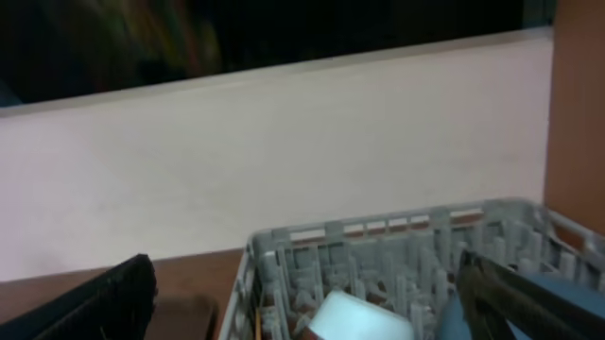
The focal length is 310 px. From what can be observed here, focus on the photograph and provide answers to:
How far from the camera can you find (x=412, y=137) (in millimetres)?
644

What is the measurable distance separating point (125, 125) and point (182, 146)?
0.12 metres

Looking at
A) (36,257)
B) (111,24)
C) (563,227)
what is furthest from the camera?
(36,257)

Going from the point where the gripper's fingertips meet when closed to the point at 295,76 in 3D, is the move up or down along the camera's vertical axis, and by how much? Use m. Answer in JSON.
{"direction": "up", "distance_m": 0.217}

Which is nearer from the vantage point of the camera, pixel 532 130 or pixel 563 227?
pixel 563 227

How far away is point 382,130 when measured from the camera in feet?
2.10

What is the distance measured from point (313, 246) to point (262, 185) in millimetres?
182

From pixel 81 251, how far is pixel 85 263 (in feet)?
0.10

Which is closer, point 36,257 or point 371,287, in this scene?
point 371,287

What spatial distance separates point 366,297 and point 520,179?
468mm

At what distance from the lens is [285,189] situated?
0.67 m

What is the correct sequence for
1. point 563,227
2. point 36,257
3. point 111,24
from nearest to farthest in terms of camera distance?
point 563,227, point 111,24, point 36,257

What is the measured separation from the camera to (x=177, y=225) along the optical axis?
0.68m

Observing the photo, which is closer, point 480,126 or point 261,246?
point 261,246

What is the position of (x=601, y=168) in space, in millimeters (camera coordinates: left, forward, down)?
(-536, 540, 0)

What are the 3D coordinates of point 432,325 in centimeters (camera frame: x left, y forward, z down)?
(-17.6, 40.3, 20.8)

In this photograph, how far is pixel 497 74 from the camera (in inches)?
24.24

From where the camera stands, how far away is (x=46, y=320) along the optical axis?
0.191ft

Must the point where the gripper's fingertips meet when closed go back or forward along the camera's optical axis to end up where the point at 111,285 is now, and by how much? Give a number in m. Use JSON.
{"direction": "back", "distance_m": 0.020}

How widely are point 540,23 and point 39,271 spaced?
48.04 inches

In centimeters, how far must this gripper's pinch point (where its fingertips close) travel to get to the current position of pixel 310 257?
48.7

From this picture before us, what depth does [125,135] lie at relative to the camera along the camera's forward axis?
24.74 inches

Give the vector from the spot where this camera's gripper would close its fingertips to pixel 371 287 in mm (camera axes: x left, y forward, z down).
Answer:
(-116, 394, 156)

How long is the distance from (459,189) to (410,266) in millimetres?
251

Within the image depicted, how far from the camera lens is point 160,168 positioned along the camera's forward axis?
0.65m

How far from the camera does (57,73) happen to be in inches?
24.53

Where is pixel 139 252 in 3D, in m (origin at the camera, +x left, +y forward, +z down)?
(0.367, 0.698, 0.193)
